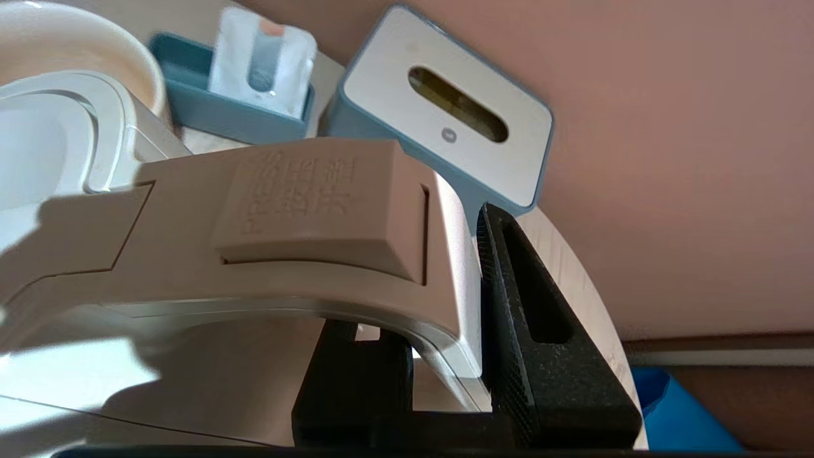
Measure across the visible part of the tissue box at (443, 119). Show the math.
True span ≈ 16.5 cm
Endpoints: (352, 63), (541, 181)
Span in pixels = √((541 − 352)² + (181 − 63)²) = 223 px
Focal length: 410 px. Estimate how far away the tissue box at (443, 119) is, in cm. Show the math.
Depth = focal length × true span / span in pixels = 410 × 16.5 / 223 = 30.3 cm
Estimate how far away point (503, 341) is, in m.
0.082
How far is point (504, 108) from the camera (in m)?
0.324
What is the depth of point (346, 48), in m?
0.371
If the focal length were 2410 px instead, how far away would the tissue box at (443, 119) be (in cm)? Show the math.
Depth = focal length × true span / span in pixels = 2410 × 16.5 / 223 = 178.3 cm
